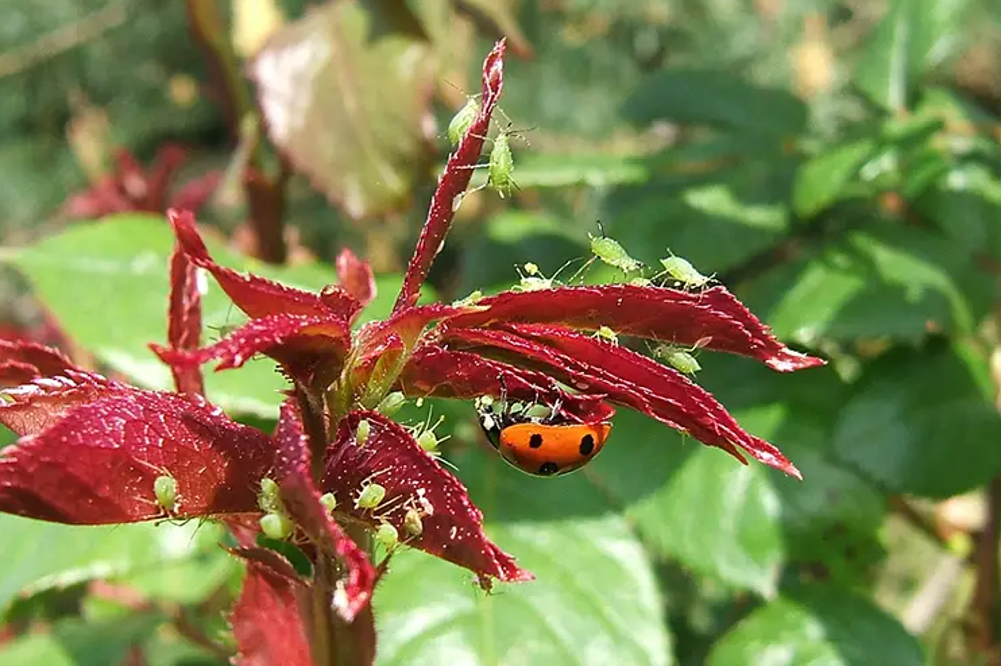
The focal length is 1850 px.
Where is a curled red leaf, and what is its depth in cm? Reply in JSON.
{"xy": [644, 318], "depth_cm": 9.4}
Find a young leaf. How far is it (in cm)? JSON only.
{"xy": [815, 663], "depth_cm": 14.0}
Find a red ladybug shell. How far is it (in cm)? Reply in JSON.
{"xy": [548, 445], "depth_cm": 9.8}
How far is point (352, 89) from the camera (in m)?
0.156
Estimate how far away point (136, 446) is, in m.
0.089
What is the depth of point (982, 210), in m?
0.145
